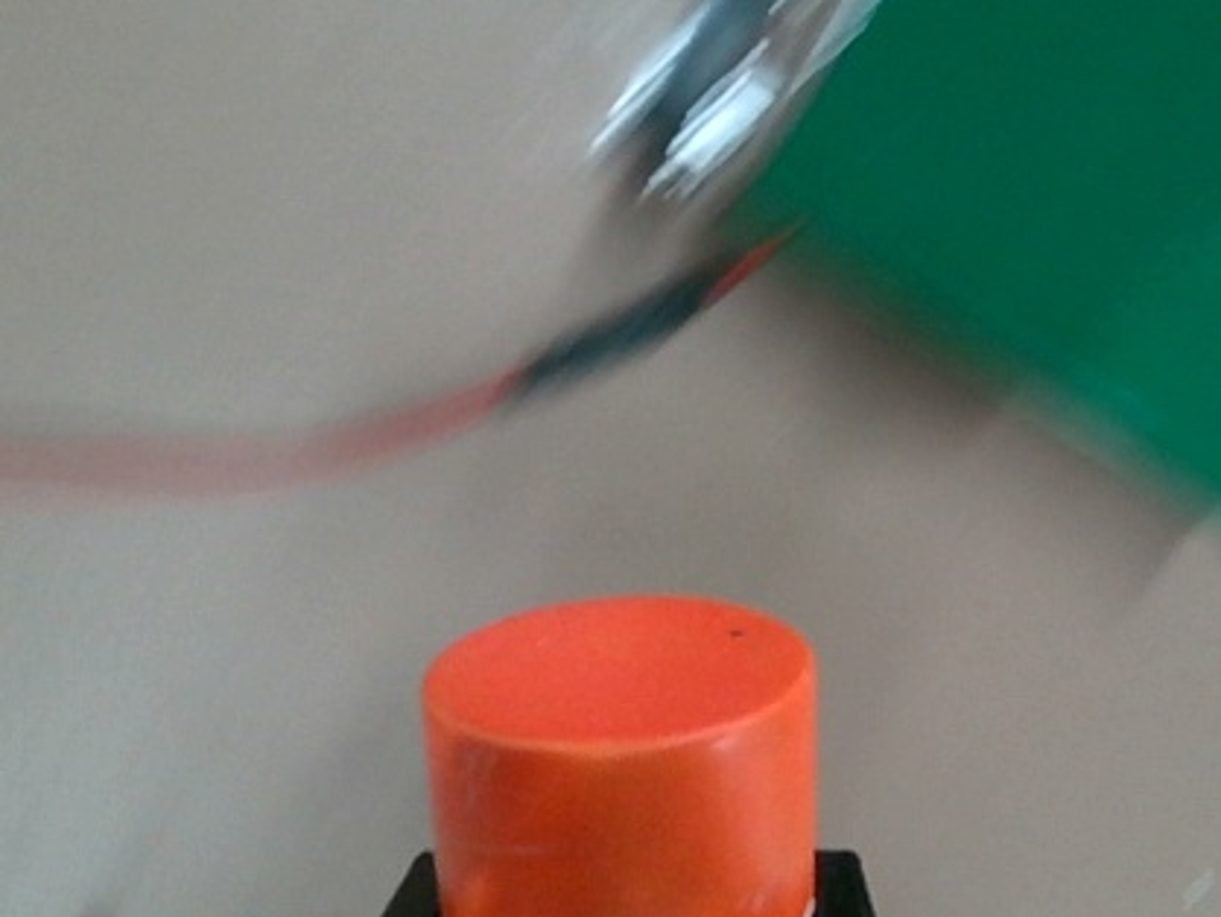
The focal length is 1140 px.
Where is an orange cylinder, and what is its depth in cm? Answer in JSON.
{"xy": [620, 740], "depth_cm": 11.6}
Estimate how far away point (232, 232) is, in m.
0.273
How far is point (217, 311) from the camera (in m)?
0.277
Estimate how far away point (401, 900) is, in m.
0.144
